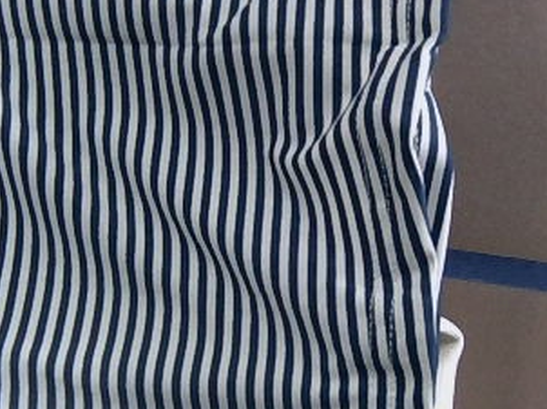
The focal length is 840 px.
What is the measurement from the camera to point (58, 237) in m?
0.289

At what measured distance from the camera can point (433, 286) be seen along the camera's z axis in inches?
10.16

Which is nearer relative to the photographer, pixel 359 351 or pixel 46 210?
pixel 359 351

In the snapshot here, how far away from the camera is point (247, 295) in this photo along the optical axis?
0.895 feet

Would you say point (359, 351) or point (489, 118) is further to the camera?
point (489, 118)

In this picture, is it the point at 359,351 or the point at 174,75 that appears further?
the point at 174,75

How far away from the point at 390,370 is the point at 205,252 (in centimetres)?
7.2

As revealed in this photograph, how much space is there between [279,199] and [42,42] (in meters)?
0.102

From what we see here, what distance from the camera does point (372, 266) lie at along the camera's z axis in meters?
0.262

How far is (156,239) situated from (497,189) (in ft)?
0.380

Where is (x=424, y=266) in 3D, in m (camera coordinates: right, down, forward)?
(0.047, 0.019, 0.259)

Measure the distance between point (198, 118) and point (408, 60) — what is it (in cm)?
7.2

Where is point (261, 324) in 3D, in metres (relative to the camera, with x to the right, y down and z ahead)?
(-0.004, 0.039, 0.271)

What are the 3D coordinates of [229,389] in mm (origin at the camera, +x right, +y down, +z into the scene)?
(-15, 61, 270)

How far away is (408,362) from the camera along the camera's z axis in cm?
25.7

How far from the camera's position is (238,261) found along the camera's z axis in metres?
0.273

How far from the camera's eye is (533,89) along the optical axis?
0.284 metres

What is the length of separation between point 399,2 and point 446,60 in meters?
0.030

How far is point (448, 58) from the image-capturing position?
28.9 cm

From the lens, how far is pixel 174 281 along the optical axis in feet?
0.919

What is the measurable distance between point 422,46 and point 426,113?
0.020 metres
